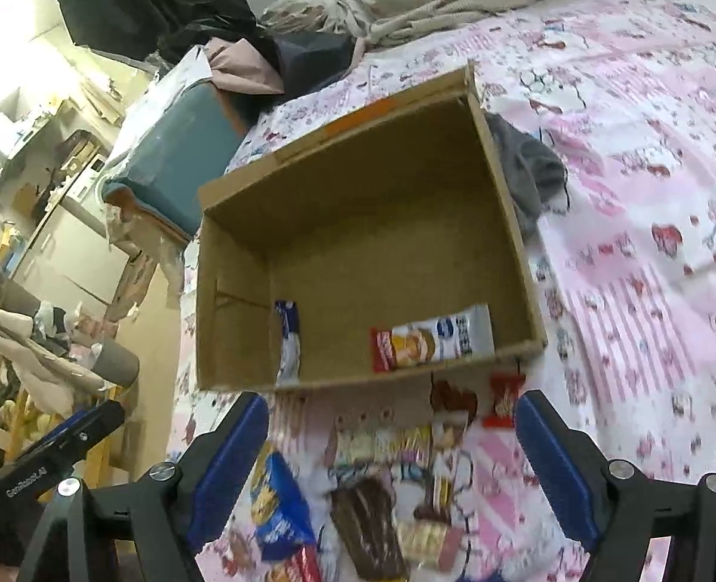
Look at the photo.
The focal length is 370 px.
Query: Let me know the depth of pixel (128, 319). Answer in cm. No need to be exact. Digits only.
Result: 200
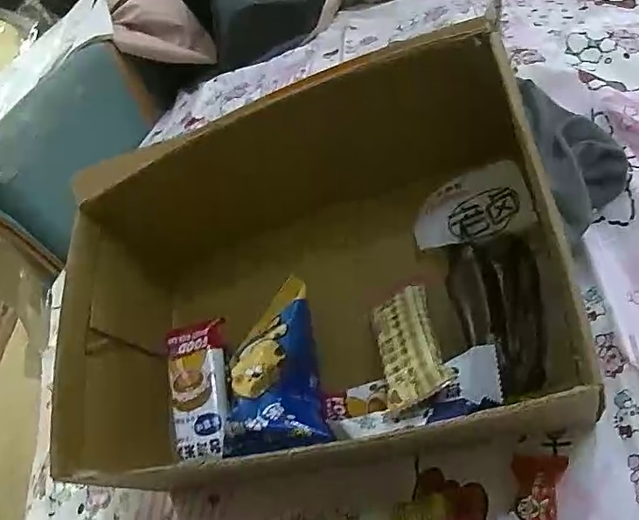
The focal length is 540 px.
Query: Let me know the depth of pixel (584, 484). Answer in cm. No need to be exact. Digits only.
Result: 21
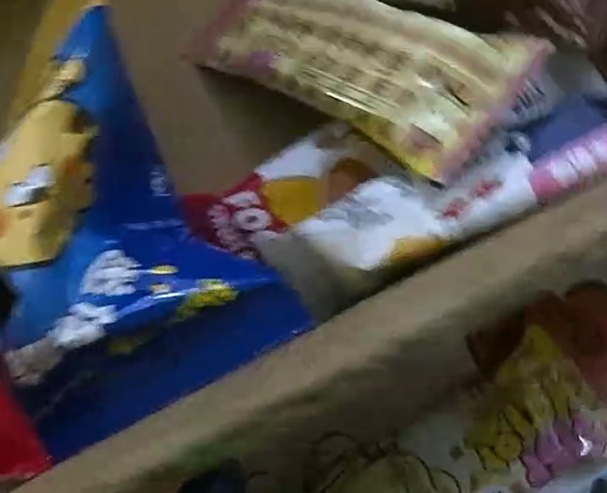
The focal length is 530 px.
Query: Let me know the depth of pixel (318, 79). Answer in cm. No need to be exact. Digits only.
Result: 11
